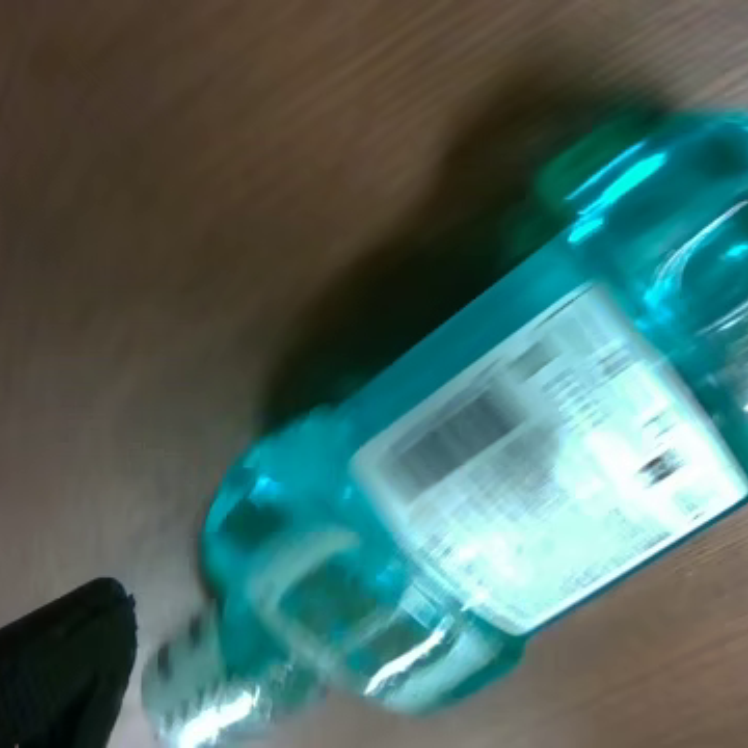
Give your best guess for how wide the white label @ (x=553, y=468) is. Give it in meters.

Probably around 0.058 meters.

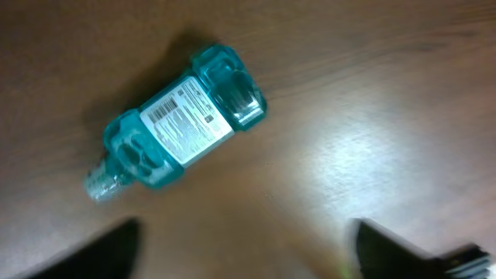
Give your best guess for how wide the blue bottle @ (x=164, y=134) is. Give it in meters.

Probably around 0.066 meters.

